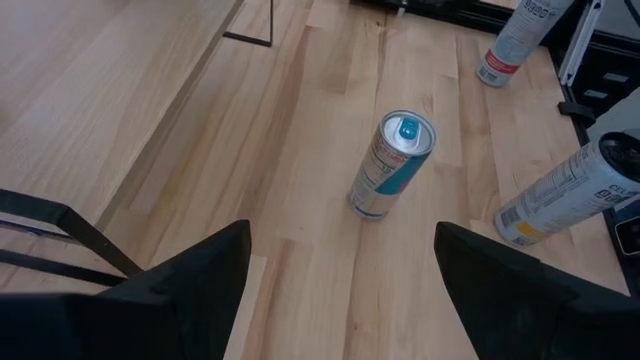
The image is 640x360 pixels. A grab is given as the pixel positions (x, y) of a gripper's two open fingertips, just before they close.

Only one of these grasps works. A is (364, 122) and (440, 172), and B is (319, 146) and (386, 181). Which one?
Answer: A

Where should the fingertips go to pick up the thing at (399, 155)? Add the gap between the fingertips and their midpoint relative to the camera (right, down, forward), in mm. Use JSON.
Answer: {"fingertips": [[362, 134], [431, 170]], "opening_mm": 74, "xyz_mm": [72, -30, 312]}

